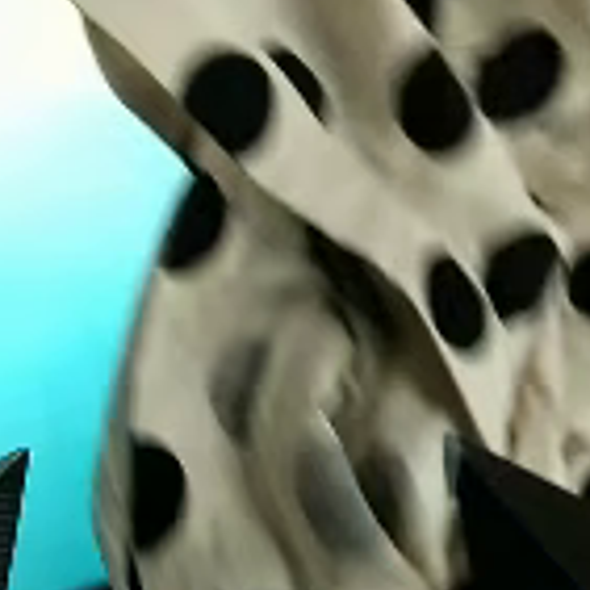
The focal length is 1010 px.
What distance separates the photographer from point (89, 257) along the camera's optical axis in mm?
231

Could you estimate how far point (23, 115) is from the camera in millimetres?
222

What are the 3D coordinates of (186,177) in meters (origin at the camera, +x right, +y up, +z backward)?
(-0.026, 0.028, -0.237)

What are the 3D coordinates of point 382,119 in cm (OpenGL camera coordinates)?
(2.1, 4.2, -24.6)

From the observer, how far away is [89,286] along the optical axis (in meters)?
0.232

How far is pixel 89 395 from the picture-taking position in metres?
0.235

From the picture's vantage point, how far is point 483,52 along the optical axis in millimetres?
257

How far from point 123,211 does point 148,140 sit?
1.8cm

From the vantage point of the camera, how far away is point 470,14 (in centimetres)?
25.4

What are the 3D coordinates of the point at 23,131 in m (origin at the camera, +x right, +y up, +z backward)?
(-0.061, 0.037, -0.223)

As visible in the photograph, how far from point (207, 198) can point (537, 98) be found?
0.302 feet

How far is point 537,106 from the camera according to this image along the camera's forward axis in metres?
0.267

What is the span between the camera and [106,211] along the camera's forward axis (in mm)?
232

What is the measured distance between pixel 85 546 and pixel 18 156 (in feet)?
0.313

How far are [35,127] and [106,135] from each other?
0.016 meters

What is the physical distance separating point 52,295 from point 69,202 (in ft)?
0.071

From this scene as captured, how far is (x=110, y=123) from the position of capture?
230 millimetres
